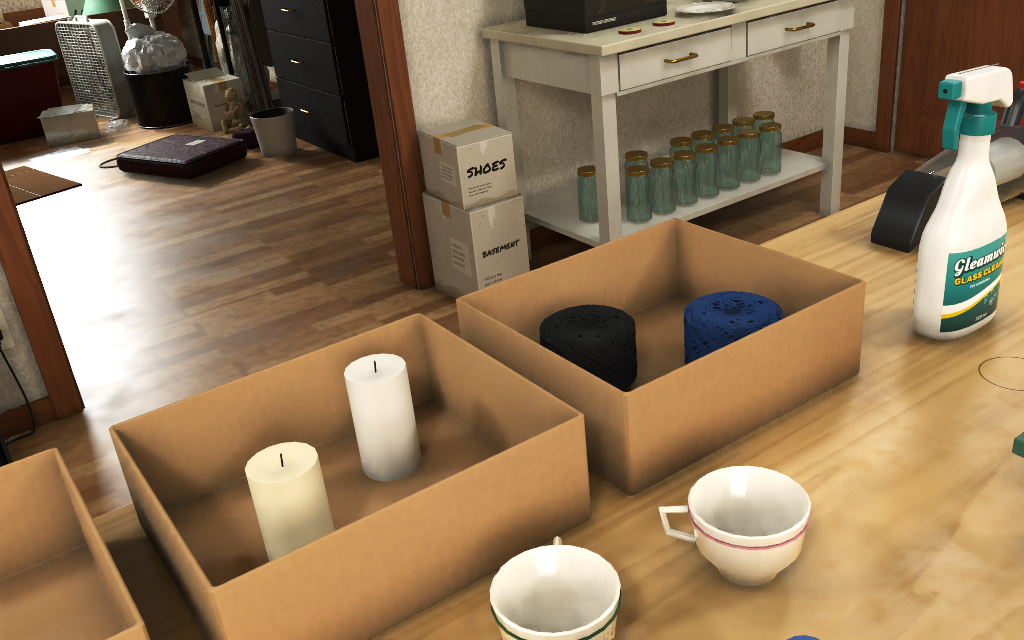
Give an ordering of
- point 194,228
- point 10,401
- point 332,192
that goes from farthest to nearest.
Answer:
1. point 332,192
2. point 194,228
3. point 10,401

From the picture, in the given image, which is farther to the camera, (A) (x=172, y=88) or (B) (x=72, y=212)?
(A) (x=172, y=88)

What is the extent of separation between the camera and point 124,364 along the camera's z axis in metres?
2.931

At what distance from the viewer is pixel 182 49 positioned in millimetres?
5724

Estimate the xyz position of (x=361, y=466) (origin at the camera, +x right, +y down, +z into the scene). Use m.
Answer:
(-0.138, 0.134, 0.873)

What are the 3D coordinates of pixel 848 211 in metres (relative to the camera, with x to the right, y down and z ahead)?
(0.469, -0.151, 1.329)

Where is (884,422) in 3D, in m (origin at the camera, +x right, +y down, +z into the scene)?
(0.337, 0.093, 0.862)

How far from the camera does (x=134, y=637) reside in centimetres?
57.3

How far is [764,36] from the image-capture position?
2943 mm

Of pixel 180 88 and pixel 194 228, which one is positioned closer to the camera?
pixel 194 228

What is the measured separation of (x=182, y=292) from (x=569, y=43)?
1.664m

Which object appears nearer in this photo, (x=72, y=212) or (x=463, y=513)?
(x=463, y=513)

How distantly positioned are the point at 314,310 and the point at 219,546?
241.1cm

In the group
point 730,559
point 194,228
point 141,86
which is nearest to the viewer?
point 730,559

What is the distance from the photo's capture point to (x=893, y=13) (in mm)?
3797

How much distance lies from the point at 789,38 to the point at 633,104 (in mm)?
665

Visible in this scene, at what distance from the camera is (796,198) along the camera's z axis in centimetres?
365.3

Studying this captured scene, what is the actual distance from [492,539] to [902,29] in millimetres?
3726

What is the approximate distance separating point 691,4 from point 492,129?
0.731 meters

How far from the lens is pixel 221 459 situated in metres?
0.857

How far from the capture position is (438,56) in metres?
2.990

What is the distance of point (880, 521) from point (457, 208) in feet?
7.467

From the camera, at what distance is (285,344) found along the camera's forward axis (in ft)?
9.668
